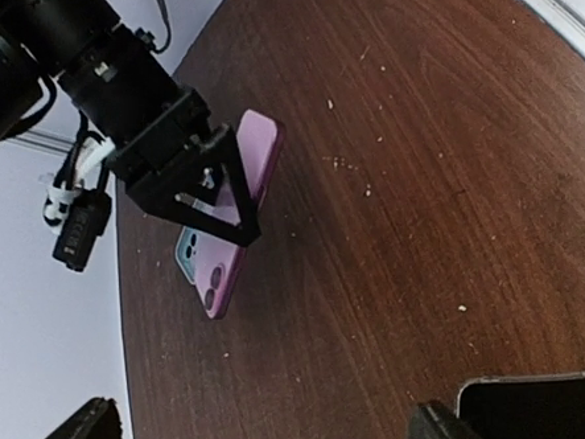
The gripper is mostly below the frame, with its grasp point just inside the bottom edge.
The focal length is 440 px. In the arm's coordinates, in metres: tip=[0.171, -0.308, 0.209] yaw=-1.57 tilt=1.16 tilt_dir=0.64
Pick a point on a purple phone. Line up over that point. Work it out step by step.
Purple phone: at (209, 259)
Where the gripper would land: (542, 377)
Offset right in the image ≈ -0.182 m
Offset up in the image ≈ 0.093 m
Image right, in the arm's axes = (cos(yaw), sin(yaw)) = (cos(-1.57), sin(-1.57)) = (0.001, -1.000)
Image up, in the arm's axes = (-sin(yaw), cos(yaw)) = (1.000, 0.001)
Move = offset right × image right + offset up × image up = -0.182 × (0.001, -1.000) + 0.093 × (1.000, 0.001) = (0.093, 0.182) m
New position = tip + move = (0.171, -0.308) + (0.093, 0.182) = (0.264, -0.126) m
Distance to move = √(0.093² + 0.182²) = 0.204 m
Lined up before moving (within 0.02 m)? 0.204 ≥ 0.02, so no
